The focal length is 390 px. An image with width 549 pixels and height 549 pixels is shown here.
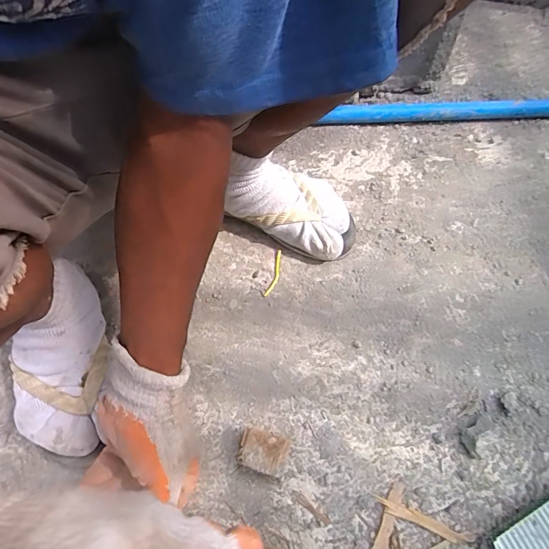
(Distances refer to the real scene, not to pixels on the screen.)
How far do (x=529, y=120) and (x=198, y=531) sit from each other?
2.311 feet

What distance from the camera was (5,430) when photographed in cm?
42.0

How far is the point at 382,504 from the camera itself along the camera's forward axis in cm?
37.2

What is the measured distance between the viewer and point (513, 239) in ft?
1.67

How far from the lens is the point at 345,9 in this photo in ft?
0.65

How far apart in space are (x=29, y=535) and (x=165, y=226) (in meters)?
0.18

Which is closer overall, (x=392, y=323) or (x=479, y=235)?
(x=392, y=323)

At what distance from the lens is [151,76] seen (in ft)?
0.69

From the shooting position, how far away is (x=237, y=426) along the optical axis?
0.41 metres

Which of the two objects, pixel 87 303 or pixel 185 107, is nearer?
pixel 185 107

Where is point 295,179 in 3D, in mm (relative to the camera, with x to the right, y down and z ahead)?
(27, -127, 514)

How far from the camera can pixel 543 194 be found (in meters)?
0.55

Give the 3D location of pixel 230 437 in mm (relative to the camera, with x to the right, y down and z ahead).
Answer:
(-47, 172, 410)

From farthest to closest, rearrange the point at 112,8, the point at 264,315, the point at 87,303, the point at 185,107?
the point at 264,315 → the point at 87,303 → the point at 185,107 → the point at 112,8

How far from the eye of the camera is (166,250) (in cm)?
28.0

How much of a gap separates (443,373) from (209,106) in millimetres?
370

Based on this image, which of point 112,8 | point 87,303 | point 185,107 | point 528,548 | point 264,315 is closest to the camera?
point 112,8

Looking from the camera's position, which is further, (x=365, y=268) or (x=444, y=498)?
(x=365, y=268)

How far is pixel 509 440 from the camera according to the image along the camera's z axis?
0.40m

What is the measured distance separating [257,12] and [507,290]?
0.44 m

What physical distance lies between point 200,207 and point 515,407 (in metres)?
0.39

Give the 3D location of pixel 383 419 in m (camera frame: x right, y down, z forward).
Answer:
(0.116, 0.154, 0.412)

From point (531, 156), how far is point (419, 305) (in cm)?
31.9
